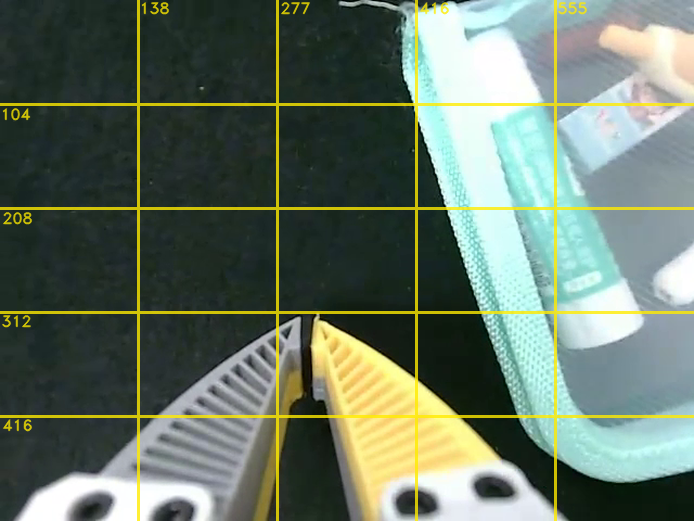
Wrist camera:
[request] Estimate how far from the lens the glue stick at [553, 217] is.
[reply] 13.2 centimeters
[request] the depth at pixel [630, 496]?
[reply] 13.9 centimeters
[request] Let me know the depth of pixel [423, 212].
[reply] 14.7 centimeters
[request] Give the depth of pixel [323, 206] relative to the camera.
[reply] 14.7 centimeters
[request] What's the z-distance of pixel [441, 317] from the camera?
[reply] 14.4 centimeters
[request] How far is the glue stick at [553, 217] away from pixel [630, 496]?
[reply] 8.2 centimeters
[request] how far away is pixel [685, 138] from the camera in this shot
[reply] 14.6 centimeters
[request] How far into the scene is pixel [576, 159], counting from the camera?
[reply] 14.4 centimeters
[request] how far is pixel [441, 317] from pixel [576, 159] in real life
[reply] 6.0 centimeters
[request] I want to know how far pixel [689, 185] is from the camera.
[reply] 14.4 centimeters
